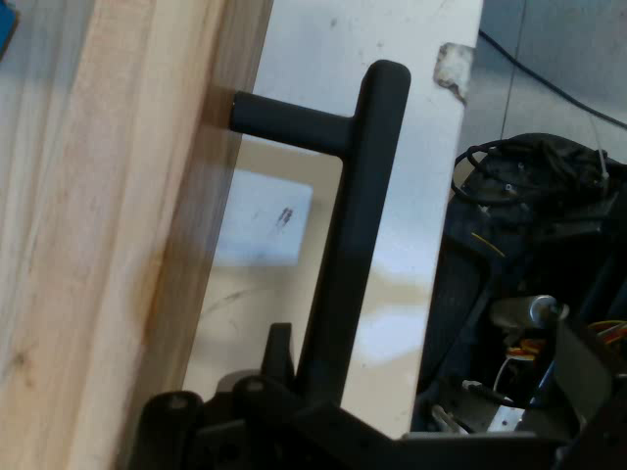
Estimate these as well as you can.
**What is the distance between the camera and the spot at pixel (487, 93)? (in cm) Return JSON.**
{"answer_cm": 93.2}

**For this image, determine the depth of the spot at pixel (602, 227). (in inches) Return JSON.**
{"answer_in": 23.2}

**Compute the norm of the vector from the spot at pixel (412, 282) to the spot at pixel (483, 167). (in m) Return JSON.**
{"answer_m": 0.471}

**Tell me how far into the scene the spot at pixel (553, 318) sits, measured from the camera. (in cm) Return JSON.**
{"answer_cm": 56.6}

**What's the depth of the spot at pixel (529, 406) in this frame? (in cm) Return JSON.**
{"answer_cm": 55.0}

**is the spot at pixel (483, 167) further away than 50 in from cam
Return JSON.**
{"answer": false}

